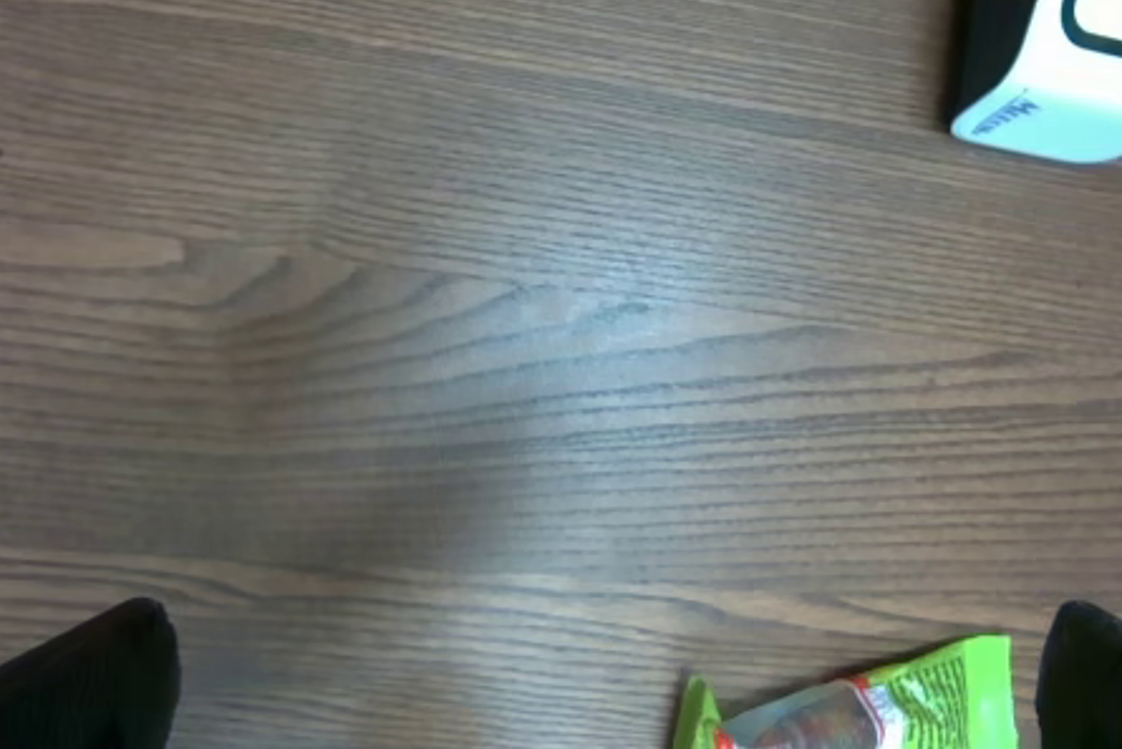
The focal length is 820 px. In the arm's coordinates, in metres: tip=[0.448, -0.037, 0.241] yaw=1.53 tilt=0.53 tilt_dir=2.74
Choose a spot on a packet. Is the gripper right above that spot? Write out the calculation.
Packet: pixel (891, 737)
Where the gripper would land: (473, 459)
Offset right in the image ≈ 0.178 m
Offset up in the image ≈ -0.119 m
Image right, in the arm's axes = (cos(yaw), sin(yaw)) = (cos(1.53), sin(1.53)) = (0.041, 0.999)
Image up, in the arm's axes = (-sin(yaw), cos(yaw)) = (-0.999, 0.041)
Move = offset right × image right + offset up × image up = 0.178 × (0.041, 0.999) + (-0.119) × (-0.999, 0.041) = (0.126, 0.173) m
New position = tip + move = (0.448, -0.037) + (0.126, 0.173) = (0.574, 0.136) m
Distance to move = √(0.126² + 0.173²) = 0.214 m
Lined up (within 0.02 m)? 0.214 ≥ 0.02, so no
